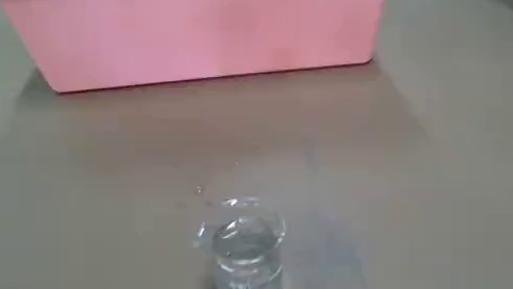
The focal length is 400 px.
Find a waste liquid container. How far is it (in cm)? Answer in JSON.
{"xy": [195, 9], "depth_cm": 32.0}
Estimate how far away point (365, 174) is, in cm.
27.1
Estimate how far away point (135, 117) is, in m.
0.33
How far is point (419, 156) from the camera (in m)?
0.28
